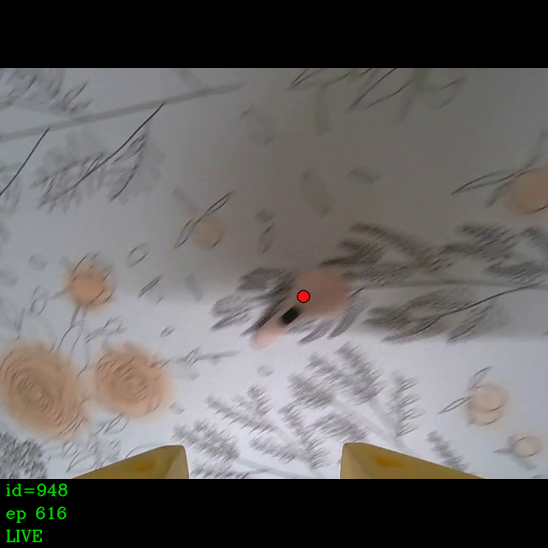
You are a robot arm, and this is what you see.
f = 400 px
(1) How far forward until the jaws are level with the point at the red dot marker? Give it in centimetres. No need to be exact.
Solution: Approximately 4 centimetres
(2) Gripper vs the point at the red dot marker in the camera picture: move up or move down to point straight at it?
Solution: Up
